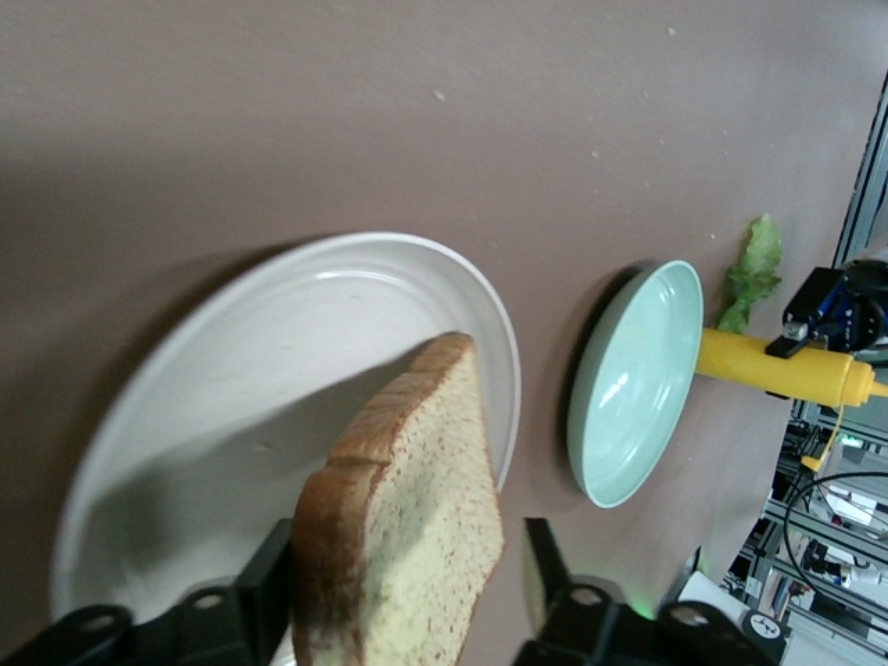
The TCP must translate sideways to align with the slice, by 5 mm left.
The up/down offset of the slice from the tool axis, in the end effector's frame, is 9 mm up.
